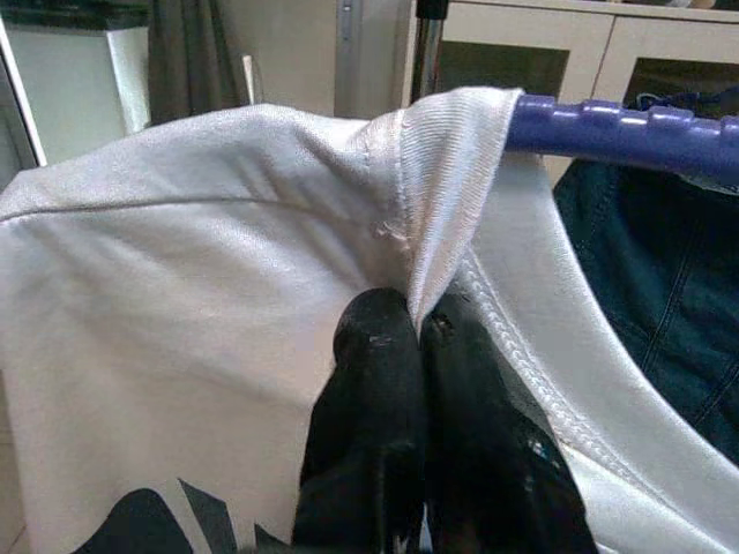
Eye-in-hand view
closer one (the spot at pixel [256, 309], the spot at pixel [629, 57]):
spot at pixel [256, 309]
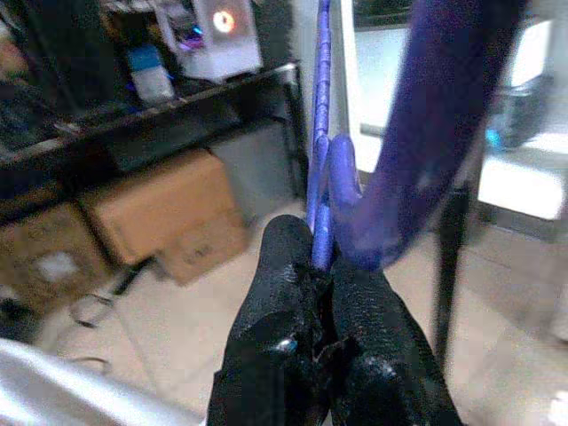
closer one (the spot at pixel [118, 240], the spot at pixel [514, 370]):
spot at pixel [514, 370]
